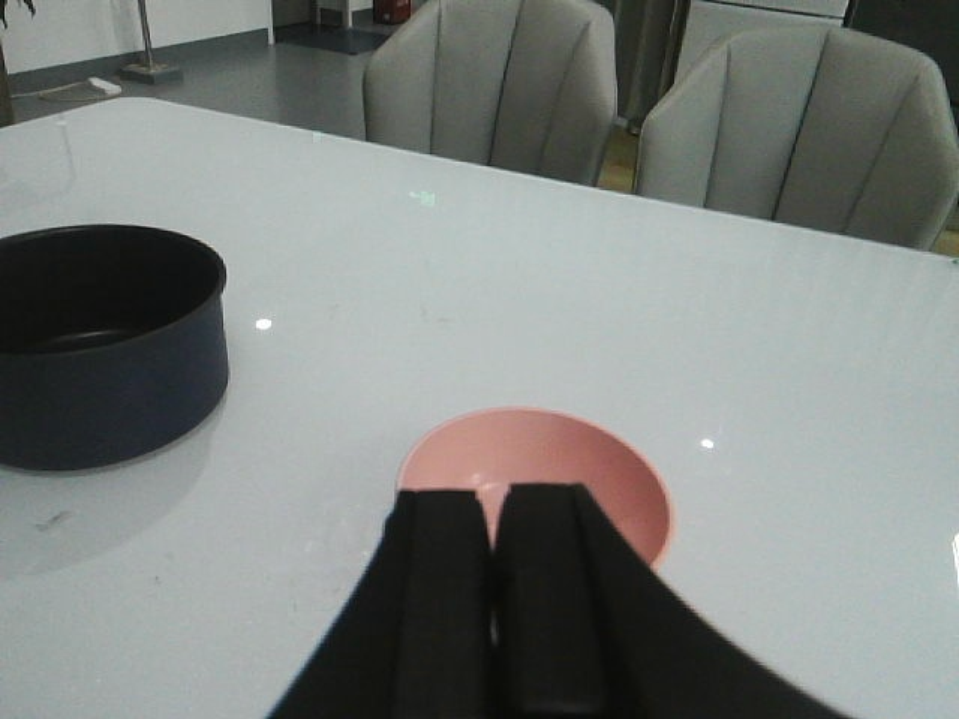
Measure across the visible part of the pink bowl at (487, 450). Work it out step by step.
Actual size ~ 13.0 cm
Opposite edges: (409, 455), (667, 498)
Size in pixels = sqrt((667 - 409)**2 + (498 - 455)**2) = 262 px
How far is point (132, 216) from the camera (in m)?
0.73
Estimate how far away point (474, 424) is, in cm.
40.4
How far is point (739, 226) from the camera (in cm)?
82.8
